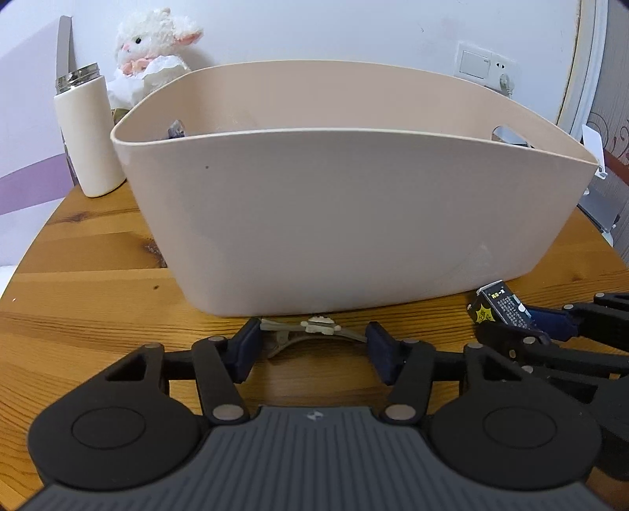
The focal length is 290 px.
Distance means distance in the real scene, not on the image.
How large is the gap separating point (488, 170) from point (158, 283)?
20.9cm

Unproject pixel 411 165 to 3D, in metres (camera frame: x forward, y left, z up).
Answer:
(0.091, -0.032, 0.030)

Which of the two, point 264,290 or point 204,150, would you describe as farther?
point 264,290

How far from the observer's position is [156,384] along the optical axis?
0.068 m

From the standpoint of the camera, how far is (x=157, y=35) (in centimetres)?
29.7

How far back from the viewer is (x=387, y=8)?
38.4 cm

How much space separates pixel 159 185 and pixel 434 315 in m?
0.169

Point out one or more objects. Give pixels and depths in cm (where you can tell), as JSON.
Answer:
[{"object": "large beige plastic basket", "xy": [354, 220], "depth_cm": 11.0}, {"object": "plush lamb", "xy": [155, 47], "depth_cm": 30.8}, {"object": "round wooden table", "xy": [79, 307], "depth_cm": 16.7}, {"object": "beige hair clip", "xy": [311, 330], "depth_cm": 15.0}, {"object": "steel lid", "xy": [78, 77]}]

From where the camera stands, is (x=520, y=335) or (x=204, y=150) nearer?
(x=204, y=150)

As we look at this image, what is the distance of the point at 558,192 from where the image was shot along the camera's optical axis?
0.383 feet

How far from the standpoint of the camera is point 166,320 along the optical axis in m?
0.168

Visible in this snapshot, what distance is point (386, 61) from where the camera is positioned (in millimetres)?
462

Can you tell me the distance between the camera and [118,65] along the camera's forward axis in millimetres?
312

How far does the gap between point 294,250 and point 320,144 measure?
0.050 meters

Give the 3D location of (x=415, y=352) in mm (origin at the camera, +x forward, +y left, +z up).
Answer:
(93, -34, -33)

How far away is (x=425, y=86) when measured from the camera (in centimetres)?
25.3

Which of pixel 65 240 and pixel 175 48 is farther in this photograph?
pixel 175 48

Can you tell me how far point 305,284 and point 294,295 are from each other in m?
0.011
